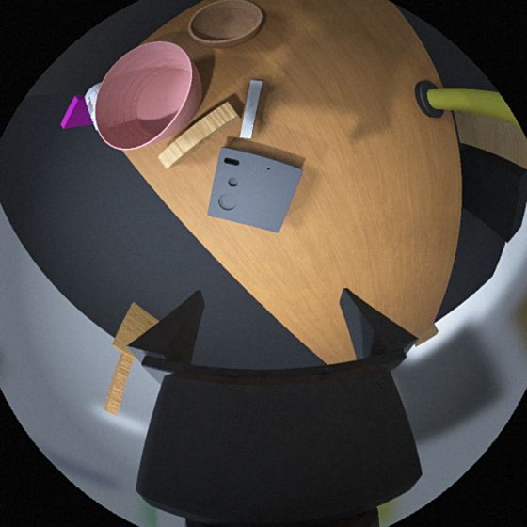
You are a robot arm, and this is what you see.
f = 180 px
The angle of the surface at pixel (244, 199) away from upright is 90°.
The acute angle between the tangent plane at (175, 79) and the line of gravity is 90°.
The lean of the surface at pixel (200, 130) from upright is 90°.
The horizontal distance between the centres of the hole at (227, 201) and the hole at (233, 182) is 1.4 in.
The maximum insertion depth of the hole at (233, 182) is 0.3 in.
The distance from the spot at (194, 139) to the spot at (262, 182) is 5.0 in.
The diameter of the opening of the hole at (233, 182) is 0.6 in.
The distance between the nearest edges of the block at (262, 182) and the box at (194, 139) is 1.1 in.
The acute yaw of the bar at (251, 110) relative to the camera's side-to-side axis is 80°.
